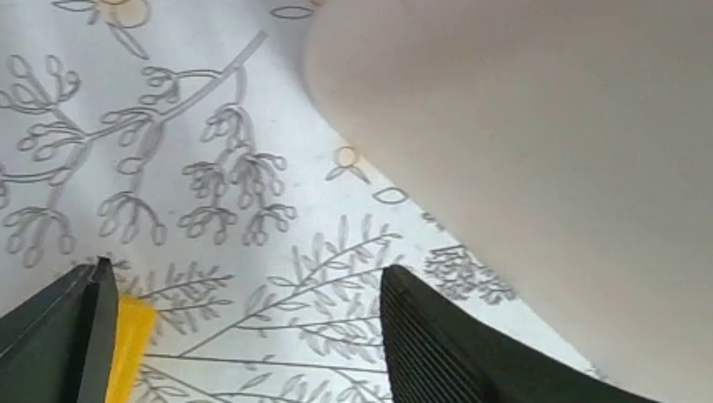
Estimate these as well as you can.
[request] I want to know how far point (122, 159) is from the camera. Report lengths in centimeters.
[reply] 18 centimetres
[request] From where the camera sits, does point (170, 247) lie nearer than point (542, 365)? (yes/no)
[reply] no
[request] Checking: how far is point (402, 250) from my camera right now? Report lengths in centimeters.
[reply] 20 centimetres
